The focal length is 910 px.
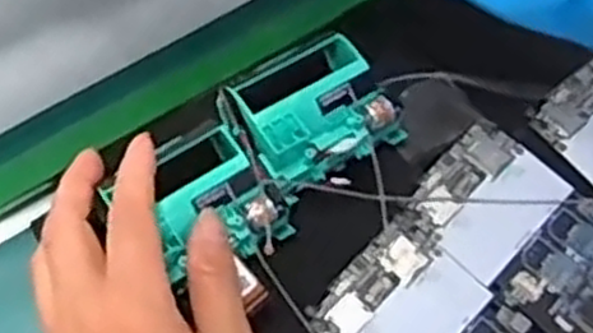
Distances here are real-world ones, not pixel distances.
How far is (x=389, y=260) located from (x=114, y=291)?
0.433ft

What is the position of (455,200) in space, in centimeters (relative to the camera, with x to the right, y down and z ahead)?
(7.4, 1.6, 43.0)

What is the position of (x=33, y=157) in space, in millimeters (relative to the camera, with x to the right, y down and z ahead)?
(-129, -4, 443)

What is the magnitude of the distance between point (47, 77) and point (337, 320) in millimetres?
188

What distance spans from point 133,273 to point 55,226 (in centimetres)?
5.2

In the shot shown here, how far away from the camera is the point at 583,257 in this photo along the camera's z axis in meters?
0.42

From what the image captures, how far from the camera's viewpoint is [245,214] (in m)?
0.39

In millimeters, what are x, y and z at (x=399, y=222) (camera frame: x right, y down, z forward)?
(47, 25, 423)

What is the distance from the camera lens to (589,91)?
1.502 ft

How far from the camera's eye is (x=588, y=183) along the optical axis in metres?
0.44

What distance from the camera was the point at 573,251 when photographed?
423 millimetres

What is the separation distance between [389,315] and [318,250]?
0.04 m

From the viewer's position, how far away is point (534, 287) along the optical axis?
0.41m

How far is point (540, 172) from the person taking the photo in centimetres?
43.8

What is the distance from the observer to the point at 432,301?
0.41 metres

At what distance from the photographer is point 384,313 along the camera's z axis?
405 millimetres
